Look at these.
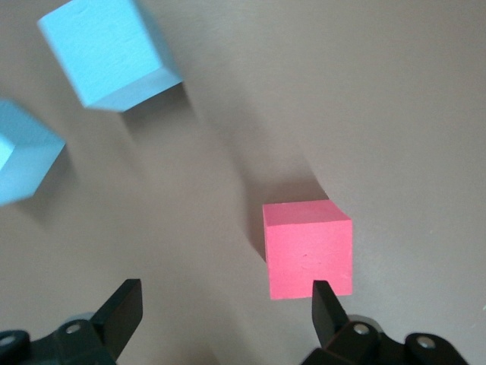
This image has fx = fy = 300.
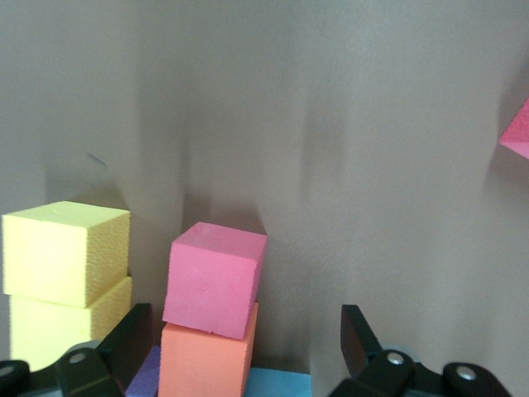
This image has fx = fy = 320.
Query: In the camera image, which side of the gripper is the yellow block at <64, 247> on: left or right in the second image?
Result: left
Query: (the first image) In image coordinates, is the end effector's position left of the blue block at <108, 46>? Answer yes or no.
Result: no
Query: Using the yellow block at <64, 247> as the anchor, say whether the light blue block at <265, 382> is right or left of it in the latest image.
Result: right
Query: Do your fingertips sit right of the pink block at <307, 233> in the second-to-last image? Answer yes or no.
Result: no
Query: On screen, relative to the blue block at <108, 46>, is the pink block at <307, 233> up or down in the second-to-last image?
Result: down
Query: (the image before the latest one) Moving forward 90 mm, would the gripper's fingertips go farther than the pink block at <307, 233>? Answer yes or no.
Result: yes
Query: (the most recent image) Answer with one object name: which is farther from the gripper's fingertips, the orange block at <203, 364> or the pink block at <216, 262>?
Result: the orange block
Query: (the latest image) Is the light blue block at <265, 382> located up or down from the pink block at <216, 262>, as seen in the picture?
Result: down
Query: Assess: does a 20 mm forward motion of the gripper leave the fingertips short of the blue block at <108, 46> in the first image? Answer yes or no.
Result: yes
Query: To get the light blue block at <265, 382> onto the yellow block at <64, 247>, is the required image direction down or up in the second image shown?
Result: up
